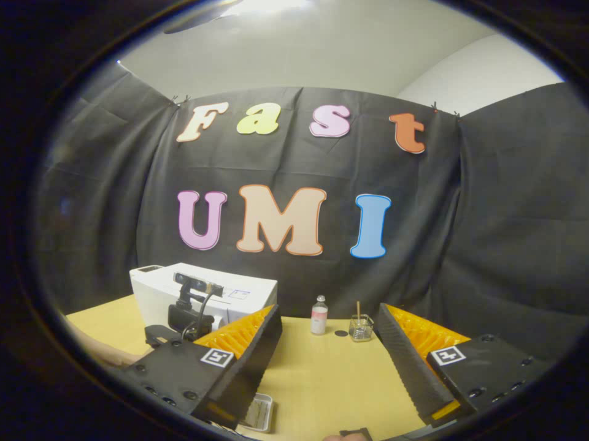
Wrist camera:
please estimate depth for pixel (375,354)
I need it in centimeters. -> I'd estimate 48.8 cm.
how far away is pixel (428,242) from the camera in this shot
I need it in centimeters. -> Approximately 72.5 cm.
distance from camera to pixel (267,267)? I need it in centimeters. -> Estimated at 80.7 cm.
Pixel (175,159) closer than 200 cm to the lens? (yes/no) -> Yes
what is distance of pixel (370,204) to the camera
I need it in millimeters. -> 762 mm, roughly.
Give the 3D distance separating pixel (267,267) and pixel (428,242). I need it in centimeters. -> Roughly 72.6 cm in a straight line.
